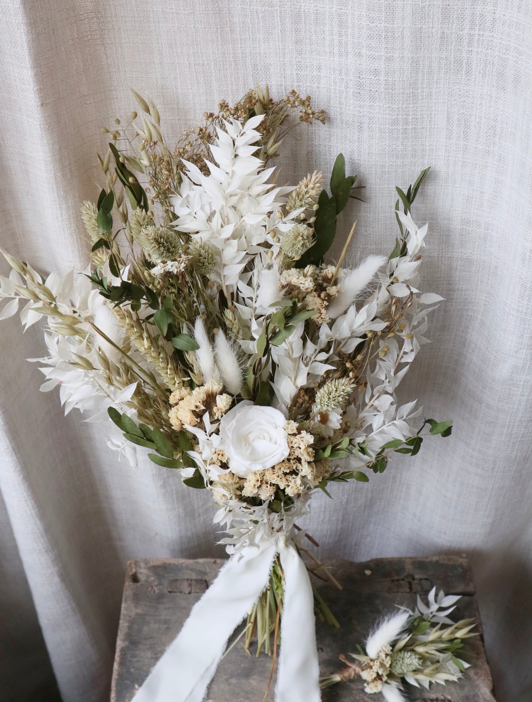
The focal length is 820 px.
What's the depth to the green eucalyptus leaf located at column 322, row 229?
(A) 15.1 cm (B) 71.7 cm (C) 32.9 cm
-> B
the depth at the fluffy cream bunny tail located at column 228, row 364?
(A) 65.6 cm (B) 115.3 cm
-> A
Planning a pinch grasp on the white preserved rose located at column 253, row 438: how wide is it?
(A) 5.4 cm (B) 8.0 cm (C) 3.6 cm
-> A
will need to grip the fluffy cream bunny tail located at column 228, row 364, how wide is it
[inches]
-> 0.6 in
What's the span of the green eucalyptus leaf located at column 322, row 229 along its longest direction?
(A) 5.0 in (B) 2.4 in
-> B
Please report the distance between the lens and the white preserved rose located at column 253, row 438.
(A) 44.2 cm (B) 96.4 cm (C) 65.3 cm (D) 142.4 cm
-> C
